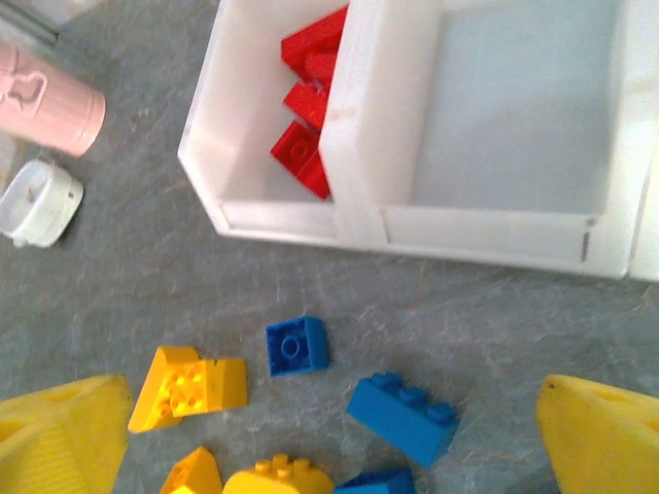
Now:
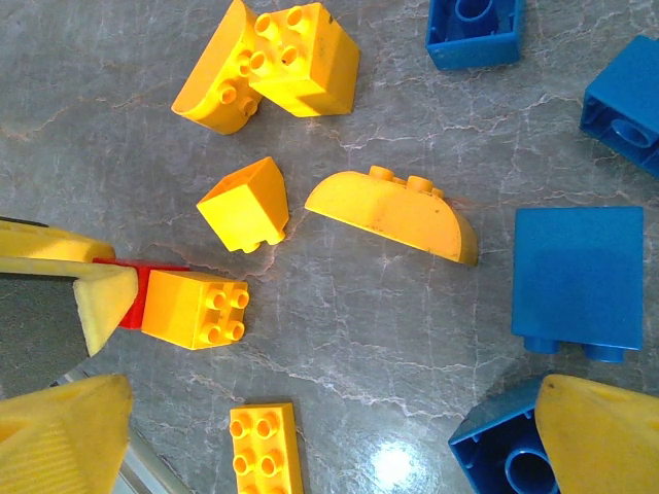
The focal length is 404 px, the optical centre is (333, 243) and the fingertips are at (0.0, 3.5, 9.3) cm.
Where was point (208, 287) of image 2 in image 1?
out of view
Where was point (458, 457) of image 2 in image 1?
out of view
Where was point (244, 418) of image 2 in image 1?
out of view
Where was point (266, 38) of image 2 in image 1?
[178, 385]
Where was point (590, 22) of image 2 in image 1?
[360, 337]
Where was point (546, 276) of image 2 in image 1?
out of view
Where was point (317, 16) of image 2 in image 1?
[205, 368]
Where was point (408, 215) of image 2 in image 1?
out of view
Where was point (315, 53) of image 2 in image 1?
[208, 392]
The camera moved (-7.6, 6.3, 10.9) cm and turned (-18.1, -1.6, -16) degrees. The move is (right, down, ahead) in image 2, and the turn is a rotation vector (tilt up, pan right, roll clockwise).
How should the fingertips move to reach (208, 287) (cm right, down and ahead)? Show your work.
Same point in image 1: out of view, so can't triangulate
Depth ~ 18.5 cm
Right of the camera = (x - centre x) * depth / focal length = (208 - 333) * 18.5 / 404 = -5.7 cm
Down from the camera = (y - centre y) * depth / focal length = (287 - 243) * 18.5 / 404 = 2.0 cm
From the fingertips = (right, down, depth) - fingertips = (-5.7, 2.0, 18.5) - (0.0, 3.5, 9.3) = (-5.7, -1.5, 9.2) cm
Between the fingers? no
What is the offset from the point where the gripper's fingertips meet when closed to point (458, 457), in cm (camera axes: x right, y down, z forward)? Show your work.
Same point in image 1: out of view, so can't triangulate
Depth ~ 11.2 cm
Right of the camera = (x - centre x) * depth / focal length = (458 - 333) * 11.2 / 404 = 3.5 cm
Down from the camera = (y - centre y) * depth / focal length = (457 - 243) * 11.2 / 404 = 5.9 cm
From the fingertips = (right, down, depth) - fingertips = (3.5, 5.9, 11.2) - (0.0, 3.5, 9.3) = (3.5, 2.4, 1.9) cm
Between the fingers? no
